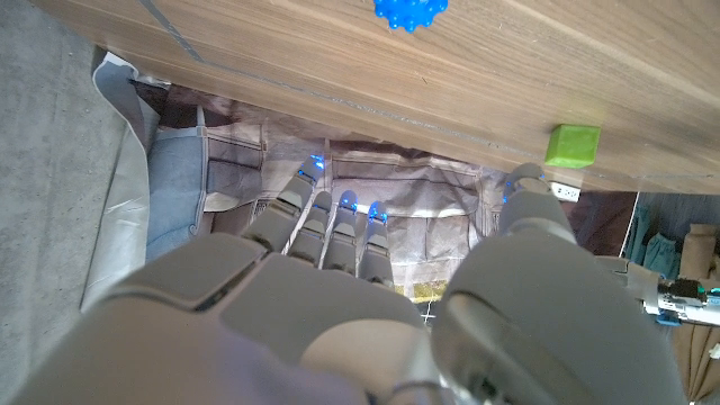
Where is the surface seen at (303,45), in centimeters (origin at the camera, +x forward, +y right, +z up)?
(34.1, -8.3, 20.8)

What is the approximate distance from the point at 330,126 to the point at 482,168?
22.44 inches

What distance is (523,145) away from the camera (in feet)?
1.88

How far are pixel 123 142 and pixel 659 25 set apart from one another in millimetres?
955

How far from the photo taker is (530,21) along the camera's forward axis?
0.730ft

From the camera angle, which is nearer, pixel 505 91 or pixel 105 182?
pixel 505 91

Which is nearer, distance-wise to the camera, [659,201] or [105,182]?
[105,182]

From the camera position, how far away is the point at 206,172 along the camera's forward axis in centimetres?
72.9

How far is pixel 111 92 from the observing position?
1.876ft

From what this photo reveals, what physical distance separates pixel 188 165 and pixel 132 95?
7.60 inches

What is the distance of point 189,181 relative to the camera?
697 millimetres

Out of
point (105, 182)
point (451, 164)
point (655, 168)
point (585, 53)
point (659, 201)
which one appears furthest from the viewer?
point (659, 201)

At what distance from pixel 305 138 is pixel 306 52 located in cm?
40.0

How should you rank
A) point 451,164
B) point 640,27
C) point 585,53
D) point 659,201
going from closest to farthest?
point 640,27, point 585,53, point 451,164, point 659,201

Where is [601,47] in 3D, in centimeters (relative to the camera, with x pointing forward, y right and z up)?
(23.5, 22.1, 14.1)

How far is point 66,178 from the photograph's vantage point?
1.693 feet

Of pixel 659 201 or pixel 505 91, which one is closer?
pixel 505 91

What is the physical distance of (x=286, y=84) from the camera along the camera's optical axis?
50.2 cm

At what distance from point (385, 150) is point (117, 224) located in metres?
0.74

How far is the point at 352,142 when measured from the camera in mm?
787

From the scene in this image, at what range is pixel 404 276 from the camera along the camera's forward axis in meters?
0.82

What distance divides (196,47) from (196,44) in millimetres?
16

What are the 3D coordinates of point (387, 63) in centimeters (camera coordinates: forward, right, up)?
(34.3, 3.2, 18.6)
